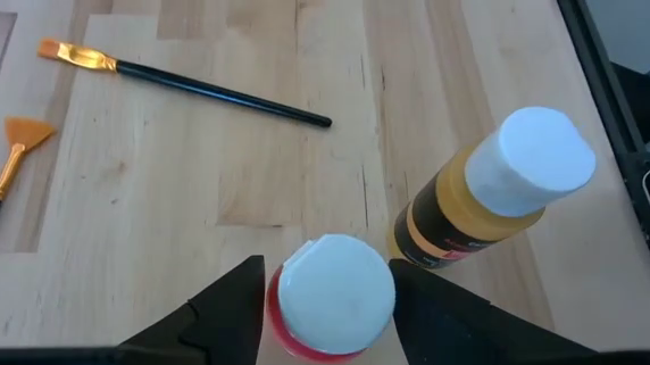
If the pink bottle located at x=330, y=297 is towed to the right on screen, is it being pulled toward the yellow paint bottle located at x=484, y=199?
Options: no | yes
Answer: yes
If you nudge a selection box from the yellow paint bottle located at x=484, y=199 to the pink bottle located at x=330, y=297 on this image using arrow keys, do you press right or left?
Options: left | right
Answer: left
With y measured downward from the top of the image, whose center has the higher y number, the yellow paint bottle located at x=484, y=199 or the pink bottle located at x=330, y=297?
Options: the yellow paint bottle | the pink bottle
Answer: the pink bottle
